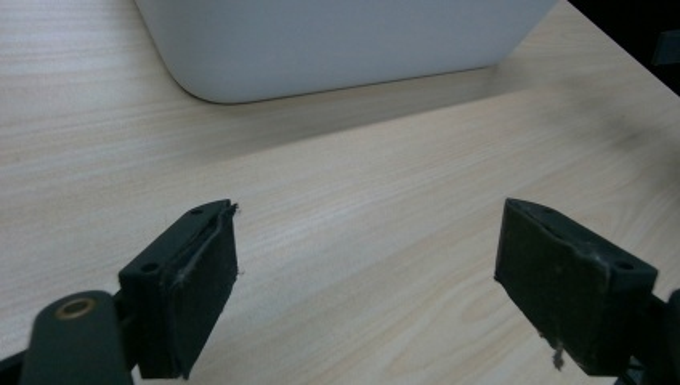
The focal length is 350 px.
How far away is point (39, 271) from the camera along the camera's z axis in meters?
0.120

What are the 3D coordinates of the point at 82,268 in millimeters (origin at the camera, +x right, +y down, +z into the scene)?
(-94, 28, 125)

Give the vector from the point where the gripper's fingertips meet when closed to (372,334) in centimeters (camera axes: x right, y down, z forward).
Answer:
(0.4, 5.3, 3.4)

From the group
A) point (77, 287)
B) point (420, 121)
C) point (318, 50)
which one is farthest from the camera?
point (420, 121)

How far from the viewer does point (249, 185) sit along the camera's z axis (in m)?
0.167

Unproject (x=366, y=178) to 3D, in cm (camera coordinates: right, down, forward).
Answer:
(1.5, -0.8, 19.5)

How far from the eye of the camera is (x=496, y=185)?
23.1 centimetres

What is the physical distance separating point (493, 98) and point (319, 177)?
0.625 ft

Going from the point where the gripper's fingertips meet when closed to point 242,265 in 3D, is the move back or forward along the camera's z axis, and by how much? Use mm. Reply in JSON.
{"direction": "forward", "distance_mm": 32}

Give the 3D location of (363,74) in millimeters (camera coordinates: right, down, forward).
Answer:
(15, -75, 221)

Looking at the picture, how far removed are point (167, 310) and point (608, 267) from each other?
7.9 centimetres

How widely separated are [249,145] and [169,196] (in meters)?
0.048

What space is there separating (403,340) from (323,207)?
71 millimetres

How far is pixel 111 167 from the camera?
14.9cm

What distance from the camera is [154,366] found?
66 millimetres

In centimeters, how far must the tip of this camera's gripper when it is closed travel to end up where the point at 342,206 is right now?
6.6

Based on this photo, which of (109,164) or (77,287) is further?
(109,164)

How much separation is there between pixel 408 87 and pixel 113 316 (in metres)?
0.240

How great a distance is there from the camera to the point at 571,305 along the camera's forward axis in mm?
68

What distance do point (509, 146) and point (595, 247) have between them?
8.39 inches

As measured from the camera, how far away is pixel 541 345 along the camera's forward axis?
0.173 meters

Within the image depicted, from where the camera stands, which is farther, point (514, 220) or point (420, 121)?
point (420, 121)

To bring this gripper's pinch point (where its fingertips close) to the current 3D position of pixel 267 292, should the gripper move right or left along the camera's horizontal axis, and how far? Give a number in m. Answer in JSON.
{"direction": "left", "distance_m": 0.040}

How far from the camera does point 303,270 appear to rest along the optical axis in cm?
15.3

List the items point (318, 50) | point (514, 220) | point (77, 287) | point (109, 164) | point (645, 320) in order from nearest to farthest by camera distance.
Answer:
point (645, 320) < point (514, 220) < point (77, 287) < point (109, 164) < point (318, 50)

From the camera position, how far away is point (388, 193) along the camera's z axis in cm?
19.4

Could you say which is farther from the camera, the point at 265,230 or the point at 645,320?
the point at 265,230
